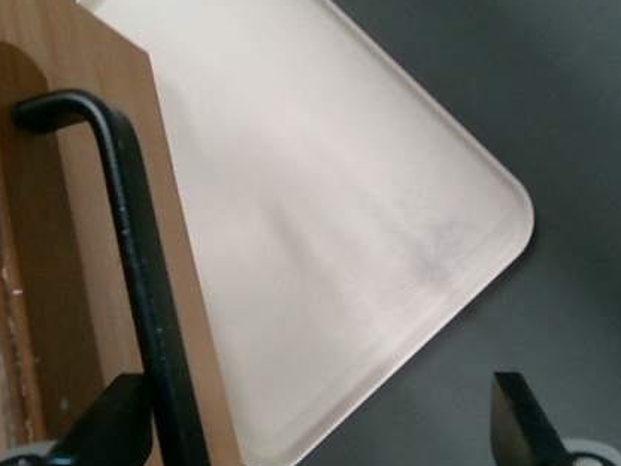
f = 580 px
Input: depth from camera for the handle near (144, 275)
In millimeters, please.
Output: about 152 millimeters
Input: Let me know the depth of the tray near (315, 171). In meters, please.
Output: about 0.421 meters
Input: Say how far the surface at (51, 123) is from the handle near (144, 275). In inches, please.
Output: about 2.2 inches
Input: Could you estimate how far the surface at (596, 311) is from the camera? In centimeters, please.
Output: about 36.7 centimeters
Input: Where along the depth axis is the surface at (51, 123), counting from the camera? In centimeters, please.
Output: about 17.1 centimeters
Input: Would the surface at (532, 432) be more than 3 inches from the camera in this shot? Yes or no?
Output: yes
